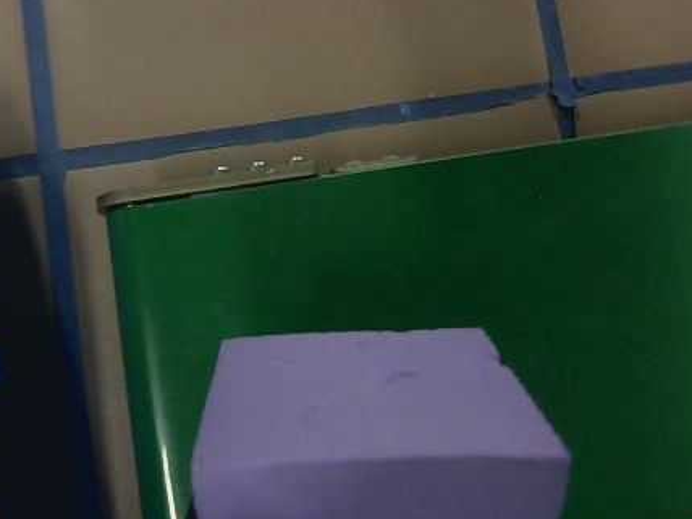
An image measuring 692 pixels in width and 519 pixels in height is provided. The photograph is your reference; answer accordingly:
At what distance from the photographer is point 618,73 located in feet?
1.22

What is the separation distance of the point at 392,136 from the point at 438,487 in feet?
0.80

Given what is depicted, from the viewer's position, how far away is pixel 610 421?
0.28 metres

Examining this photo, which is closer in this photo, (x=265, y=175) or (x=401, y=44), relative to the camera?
(x=265, y=175)

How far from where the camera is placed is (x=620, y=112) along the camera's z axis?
368mm

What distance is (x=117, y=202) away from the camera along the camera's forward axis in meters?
0.26

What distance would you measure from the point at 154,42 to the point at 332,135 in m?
0.09

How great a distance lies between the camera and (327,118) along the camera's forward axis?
1.151ft

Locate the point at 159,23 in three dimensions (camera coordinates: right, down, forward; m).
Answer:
(-0.088, -0.111, 0.345)

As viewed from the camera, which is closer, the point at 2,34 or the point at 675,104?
the point at 2,34

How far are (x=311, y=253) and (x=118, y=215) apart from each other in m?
0.07

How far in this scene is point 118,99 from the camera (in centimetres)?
33.9

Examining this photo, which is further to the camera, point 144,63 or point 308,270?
point 144,63

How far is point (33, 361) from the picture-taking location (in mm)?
321

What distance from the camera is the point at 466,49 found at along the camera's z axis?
362mm

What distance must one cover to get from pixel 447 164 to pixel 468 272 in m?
0.04

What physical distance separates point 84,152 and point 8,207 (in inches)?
1.64

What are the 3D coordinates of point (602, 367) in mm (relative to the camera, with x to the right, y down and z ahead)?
(93, 39, 278)

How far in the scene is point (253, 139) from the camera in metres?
0.34

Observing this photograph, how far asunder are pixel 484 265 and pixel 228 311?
0.310 ft

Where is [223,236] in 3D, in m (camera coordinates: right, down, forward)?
(-0.044, -0.008, 0.267)

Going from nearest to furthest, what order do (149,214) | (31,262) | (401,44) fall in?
(149,214)
(31,262)
(401,44)

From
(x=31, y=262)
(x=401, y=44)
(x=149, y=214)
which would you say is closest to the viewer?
(x=149, y=214)
